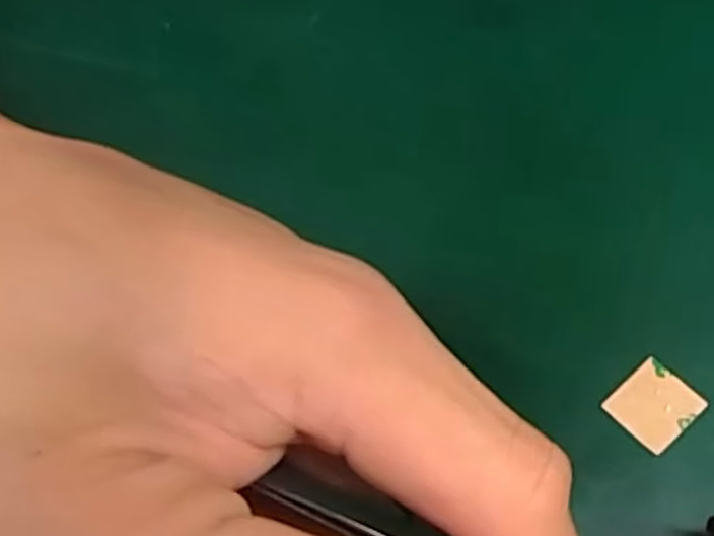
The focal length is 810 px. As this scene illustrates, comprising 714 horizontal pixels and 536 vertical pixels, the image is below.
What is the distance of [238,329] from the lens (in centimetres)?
11.4

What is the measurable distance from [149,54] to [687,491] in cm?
16.8

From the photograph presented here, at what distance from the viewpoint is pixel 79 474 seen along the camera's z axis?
87 mm

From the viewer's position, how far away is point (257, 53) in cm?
21.9

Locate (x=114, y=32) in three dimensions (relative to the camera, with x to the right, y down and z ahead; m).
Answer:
(-0.058, -0.057, 0.230)

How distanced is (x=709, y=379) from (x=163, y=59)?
0.502 ft

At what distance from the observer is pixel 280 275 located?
11.8 cm

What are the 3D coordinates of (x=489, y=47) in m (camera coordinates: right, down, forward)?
(0.033, -0.052, 0.203)

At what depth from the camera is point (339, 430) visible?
4.46 inches

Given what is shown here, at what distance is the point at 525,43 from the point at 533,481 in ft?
0.408

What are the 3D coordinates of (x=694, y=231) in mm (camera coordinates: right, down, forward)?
(74, -8, 171)

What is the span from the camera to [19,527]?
81 millimetres

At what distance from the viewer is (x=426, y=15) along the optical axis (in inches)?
8.37

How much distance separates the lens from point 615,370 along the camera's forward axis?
0.159 metres

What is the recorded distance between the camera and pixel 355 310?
115mm

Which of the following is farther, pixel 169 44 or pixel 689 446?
pixel 169 44

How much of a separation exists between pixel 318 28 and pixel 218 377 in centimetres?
13.0
